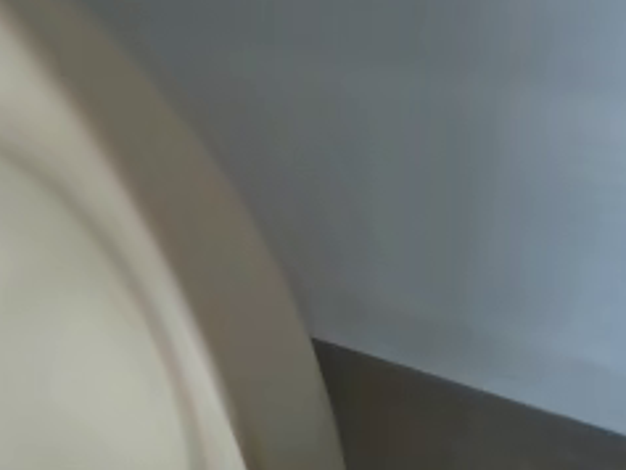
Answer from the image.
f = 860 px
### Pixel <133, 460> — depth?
138 mm

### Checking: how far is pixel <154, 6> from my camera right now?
134 mm

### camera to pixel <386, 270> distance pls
128 mm

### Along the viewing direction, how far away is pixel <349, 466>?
137 mm

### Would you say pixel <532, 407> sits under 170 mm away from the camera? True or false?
true

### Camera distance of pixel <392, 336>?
129 mm

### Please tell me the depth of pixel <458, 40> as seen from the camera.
117 mm

